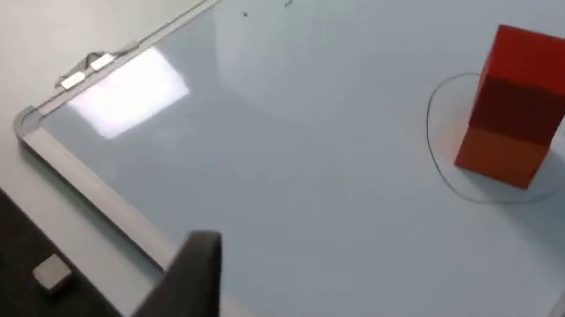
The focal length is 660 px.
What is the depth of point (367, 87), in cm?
52.9
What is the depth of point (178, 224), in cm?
45.0
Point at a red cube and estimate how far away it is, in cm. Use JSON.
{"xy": [527, 85], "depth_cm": 38.8}
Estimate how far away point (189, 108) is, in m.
0.522
